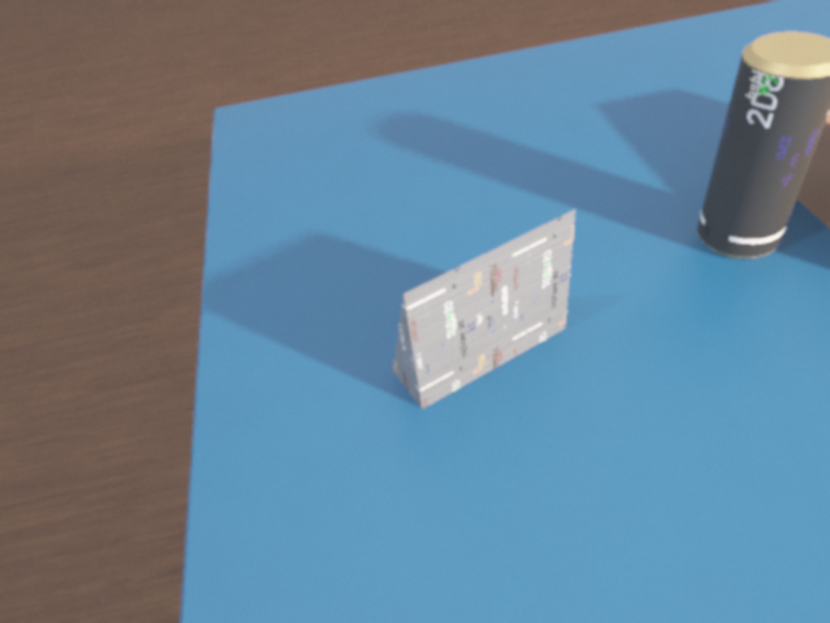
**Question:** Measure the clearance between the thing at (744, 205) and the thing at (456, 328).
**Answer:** Around 0.125 metres.

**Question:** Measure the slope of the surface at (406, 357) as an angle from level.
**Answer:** Around 90°.

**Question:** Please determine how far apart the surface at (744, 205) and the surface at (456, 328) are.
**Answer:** Around 0.208 metres.

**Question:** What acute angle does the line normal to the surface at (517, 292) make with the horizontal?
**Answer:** Around 0°.

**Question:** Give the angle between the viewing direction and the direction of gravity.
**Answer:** Around 45°.

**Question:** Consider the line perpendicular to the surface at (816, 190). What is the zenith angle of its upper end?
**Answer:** Around 90°.

